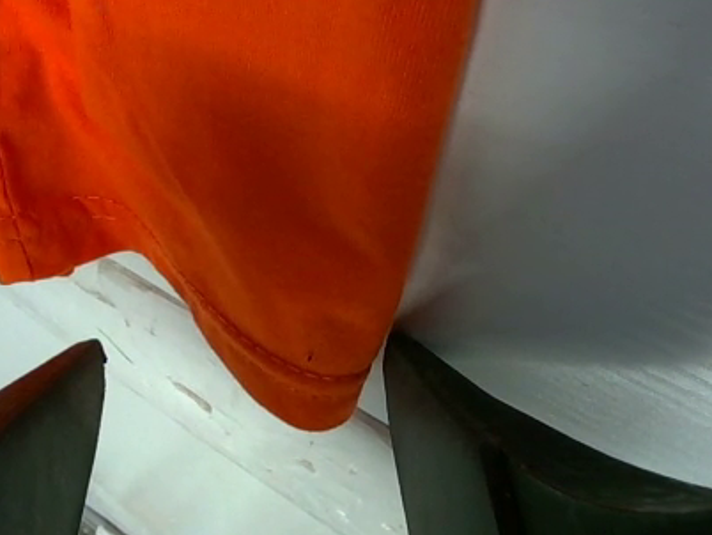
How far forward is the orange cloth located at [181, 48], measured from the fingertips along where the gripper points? Something like 0.020 m.
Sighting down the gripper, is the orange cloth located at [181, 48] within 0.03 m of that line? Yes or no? No.
